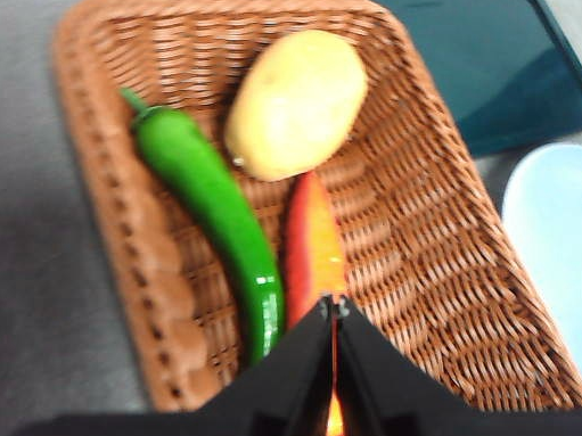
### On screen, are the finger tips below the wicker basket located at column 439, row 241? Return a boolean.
true

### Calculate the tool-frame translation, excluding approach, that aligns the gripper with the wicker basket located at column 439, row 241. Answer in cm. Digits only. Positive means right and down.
[6.1, 5.2]

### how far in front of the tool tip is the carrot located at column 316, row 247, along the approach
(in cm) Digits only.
12.2

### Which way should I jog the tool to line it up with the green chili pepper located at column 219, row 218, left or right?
left

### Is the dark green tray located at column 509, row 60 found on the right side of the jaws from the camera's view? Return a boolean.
true

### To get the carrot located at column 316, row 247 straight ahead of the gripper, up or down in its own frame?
down

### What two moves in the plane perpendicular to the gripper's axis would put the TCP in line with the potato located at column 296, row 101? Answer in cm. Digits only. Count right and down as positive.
[-1.8, -3.2]

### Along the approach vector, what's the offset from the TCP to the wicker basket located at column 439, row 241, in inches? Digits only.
6.3

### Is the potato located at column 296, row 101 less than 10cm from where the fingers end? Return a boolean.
false

